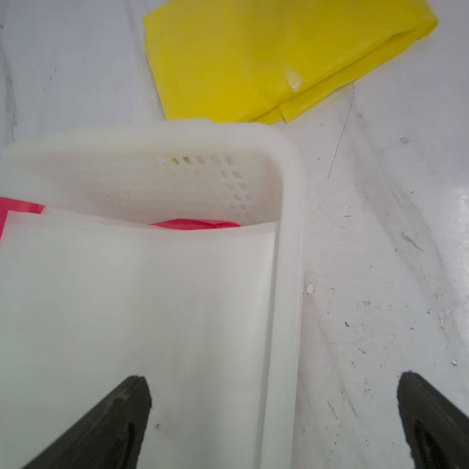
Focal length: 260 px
pre-approach end effector alignment for the yellow sheet @ (245,61)	Left 1.5 cm; up 11.4 cm.
gap fingertips the white basket @ (172,170)	13.5 cm.
the yellow sheet @ (245,61) offset from the jaw tips along pointing direction	23.8 cm.
